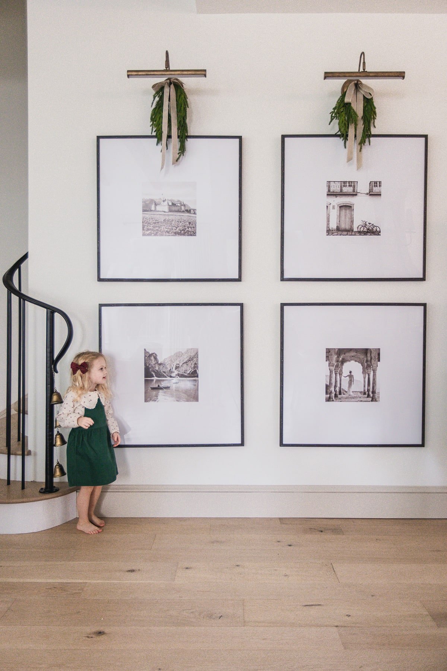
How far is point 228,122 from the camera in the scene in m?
2.46

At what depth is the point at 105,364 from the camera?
2.41 meters

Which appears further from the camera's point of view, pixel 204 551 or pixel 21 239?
pixel 21 239

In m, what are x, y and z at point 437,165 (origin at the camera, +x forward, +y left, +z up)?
(2.47, -1.13, 0.90)

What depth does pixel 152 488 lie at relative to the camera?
2527 mm

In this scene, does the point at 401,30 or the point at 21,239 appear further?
the point at 21,239

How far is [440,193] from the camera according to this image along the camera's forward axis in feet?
8.13

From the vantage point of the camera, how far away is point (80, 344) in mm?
2531

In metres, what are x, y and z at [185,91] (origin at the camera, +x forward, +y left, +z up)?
(2.44, 0.20, 1.27)

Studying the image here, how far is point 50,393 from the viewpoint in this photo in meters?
2.39

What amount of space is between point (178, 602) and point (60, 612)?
44cm

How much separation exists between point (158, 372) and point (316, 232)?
1.12 metres

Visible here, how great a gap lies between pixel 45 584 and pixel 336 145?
2457mm

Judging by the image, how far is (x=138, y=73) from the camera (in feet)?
7.22

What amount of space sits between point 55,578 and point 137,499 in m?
0.64

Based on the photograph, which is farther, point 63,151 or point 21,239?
point 21,239

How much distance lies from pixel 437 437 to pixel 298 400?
0.79 m

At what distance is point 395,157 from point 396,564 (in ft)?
6.50

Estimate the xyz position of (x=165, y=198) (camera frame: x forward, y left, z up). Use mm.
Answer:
(2459, 305, 722)

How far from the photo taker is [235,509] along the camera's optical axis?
2529 millimetres

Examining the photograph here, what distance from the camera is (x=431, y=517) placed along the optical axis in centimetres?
253
